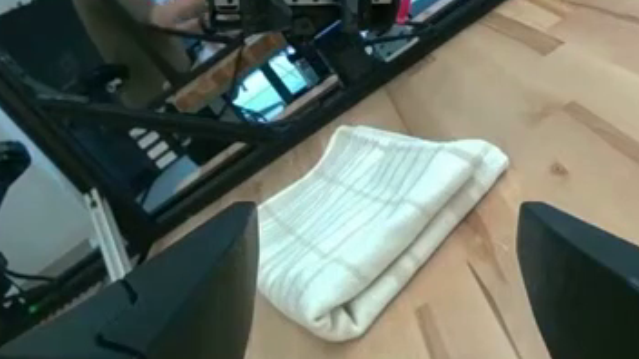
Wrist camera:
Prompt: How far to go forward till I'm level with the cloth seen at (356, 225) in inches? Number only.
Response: 11.3

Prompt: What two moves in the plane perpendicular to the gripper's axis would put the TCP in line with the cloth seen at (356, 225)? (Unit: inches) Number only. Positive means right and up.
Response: (-0.2, -6.5)

